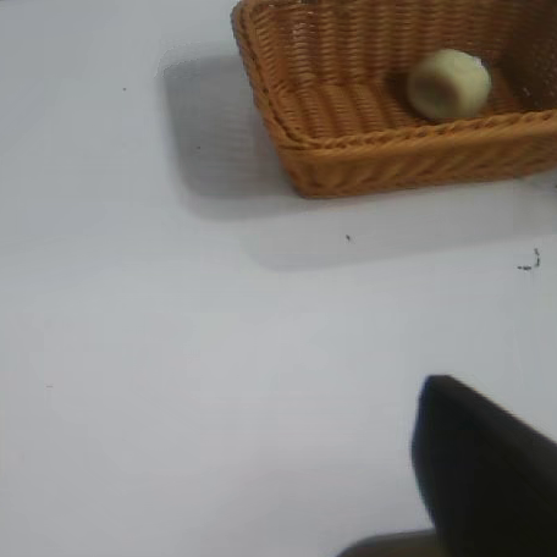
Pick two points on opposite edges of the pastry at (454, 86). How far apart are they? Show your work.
Real size: about 6.0 cm
Edges: (406, 86), (491, 86)
Size in the image = 491 - 406 = 85 px
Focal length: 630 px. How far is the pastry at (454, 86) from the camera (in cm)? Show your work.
Depth = focal length * real size / size in the image = 630 * 6.0 / 85 = 44.5 cm
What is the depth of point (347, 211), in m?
0.440
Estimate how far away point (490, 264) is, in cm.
41.5
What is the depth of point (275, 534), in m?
0.314
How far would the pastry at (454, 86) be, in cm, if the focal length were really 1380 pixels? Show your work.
Depth = focal length * real size / size in the image = 1380 * 6.0 / 85 = 97.4 cm
